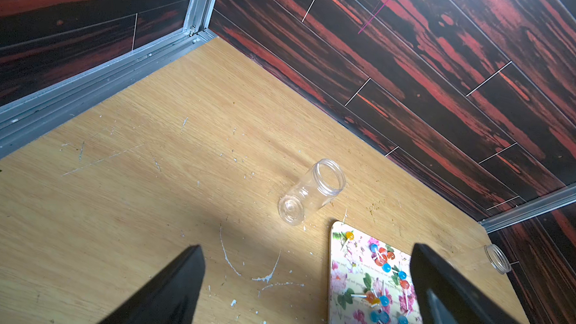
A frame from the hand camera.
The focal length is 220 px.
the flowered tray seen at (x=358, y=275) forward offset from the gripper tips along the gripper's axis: 17 centimetres
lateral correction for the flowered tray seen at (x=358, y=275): right: 10 centimetres
